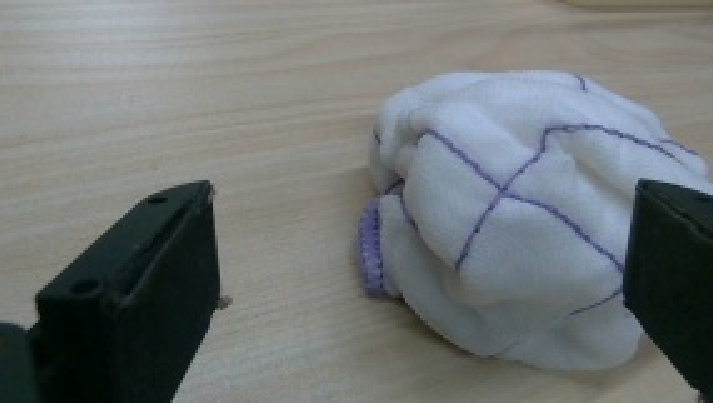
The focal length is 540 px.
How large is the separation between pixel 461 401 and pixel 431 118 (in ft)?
0.25

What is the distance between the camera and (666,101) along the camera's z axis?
0.859 feet

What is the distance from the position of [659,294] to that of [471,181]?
0.186 feet

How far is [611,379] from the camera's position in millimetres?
161

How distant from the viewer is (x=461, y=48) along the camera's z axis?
247 millimetres

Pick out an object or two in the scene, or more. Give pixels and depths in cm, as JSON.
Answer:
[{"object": "cloth", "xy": [526, 214], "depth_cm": 13.1}]

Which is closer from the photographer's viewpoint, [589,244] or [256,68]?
[589,244]

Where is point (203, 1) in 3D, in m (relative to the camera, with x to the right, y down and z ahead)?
(-0.063, -0.083, 0.224)

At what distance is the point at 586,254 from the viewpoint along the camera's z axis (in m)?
0.13

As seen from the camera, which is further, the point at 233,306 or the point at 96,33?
the point at 96,33

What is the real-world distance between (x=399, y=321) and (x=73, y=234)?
9.2 centimetres

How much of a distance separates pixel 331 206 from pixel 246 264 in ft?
0.11

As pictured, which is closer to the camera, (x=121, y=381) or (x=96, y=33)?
(x=121, y=381)

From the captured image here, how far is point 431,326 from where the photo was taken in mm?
152

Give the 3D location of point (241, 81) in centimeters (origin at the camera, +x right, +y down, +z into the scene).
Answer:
(-4.2, -4.4, 20.0)

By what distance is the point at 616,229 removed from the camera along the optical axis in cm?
13.7

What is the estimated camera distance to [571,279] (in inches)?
5.26

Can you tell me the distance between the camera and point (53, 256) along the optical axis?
14.6cm
